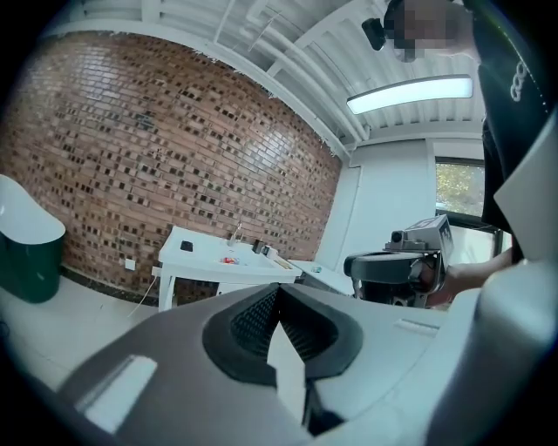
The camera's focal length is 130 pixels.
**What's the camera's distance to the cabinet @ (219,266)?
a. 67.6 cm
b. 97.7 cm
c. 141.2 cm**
a.

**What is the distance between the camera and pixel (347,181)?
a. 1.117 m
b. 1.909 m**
b.

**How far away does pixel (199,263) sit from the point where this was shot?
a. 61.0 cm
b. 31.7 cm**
a.

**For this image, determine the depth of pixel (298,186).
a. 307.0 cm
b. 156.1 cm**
b.

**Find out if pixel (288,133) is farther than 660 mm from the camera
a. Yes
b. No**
a.

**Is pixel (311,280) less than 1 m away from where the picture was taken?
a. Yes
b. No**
b.

